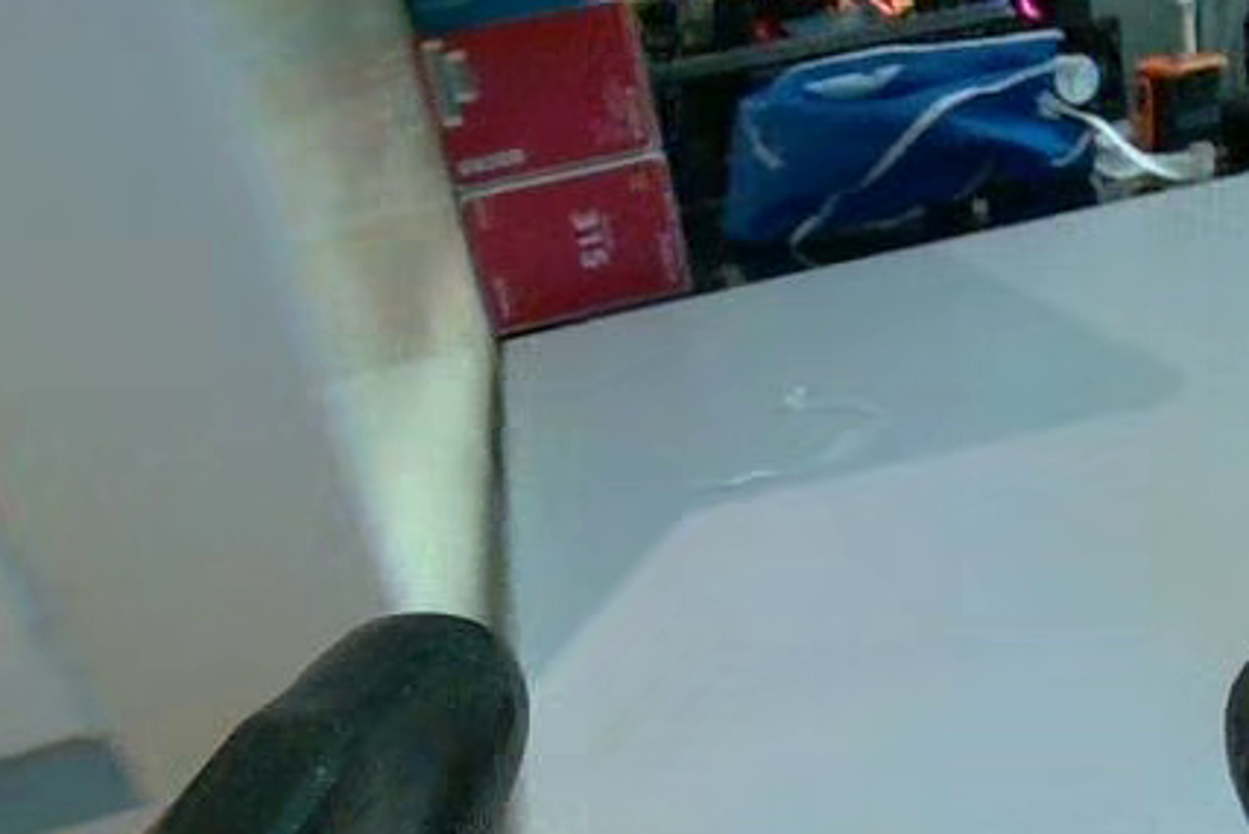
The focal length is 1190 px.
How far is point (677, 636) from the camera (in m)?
0.402
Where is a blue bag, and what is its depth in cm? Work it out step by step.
Position in the image: (864, 141)
Edge pixels: (731, 172), (1053, 94)
Size in pixels = sqrt((1053 - 731)^2 + (172 - 94)^2) = 331 px
True size: about 26.8 cm
Distance = focal length * true size / size in pixels = 1190 * 26.8 / 331 = 96.4 cm
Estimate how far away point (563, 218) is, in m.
0.868
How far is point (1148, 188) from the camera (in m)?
0.981
